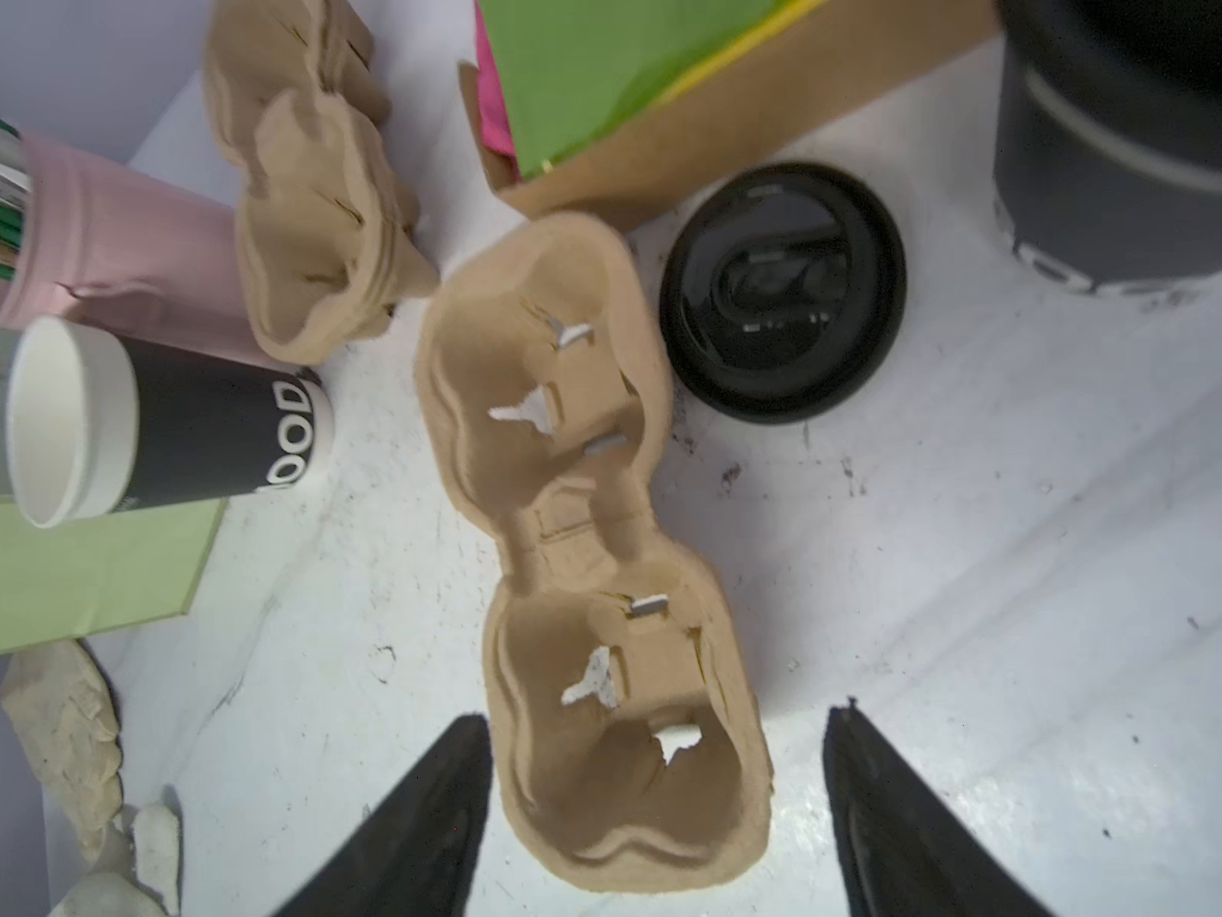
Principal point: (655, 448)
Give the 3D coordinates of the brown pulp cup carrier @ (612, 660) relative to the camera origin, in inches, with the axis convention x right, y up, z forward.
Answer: [-0.7, -3.4, 8.5]
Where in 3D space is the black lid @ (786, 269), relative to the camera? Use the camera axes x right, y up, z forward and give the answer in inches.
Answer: [1.8, 2.2, 7.0]
